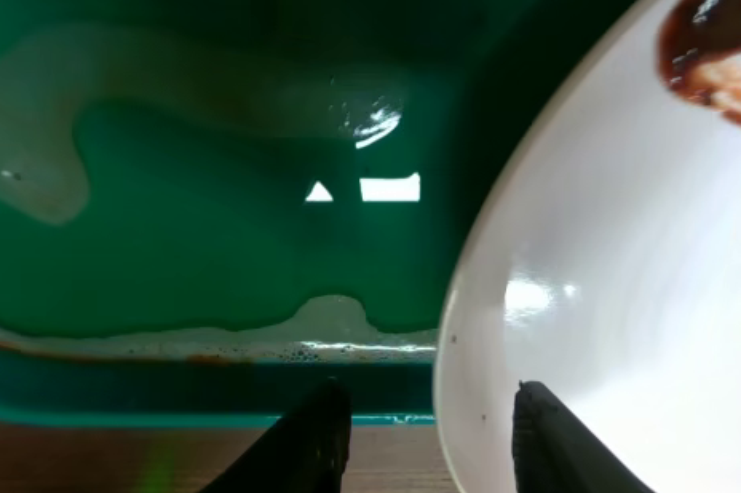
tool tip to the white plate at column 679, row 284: 0.063 meters
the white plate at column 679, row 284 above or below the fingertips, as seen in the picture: above
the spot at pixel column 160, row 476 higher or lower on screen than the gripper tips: lower
